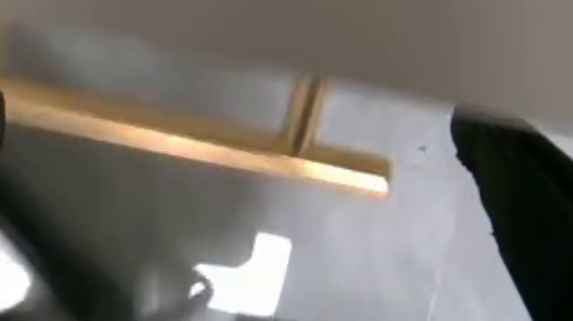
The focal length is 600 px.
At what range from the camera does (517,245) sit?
111 millimetres

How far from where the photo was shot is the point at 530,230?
10.7 cm

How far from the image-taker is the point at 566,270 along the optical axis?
97 millimetres

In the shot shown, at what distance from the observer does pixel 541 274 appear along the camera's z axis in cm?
10.4
